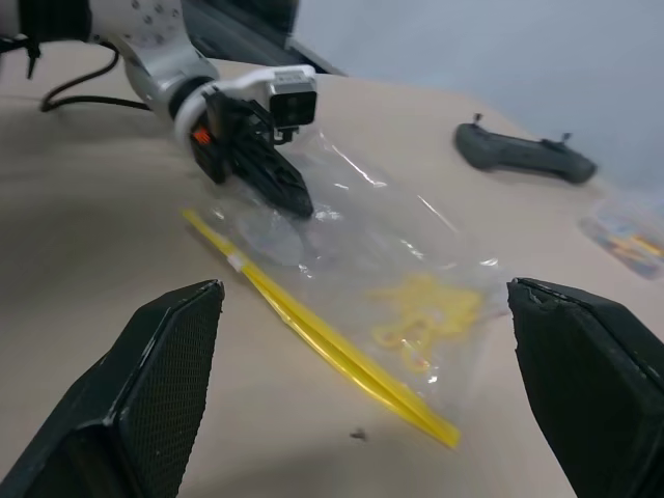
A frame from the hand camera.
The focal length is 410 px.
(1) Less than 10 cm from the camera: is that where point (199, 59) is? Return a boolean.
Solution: false
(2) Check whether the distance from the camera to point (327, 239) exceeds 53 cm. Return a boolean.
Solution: false
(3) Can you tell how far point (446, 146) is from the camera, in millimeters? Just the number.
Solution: 562
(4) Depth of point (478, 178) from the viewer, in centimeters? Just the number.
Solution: 50
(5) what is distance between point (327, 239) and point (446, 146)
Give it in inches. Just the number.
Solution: 13
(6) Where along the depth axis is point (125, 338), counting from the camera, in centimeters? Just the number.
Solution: 7
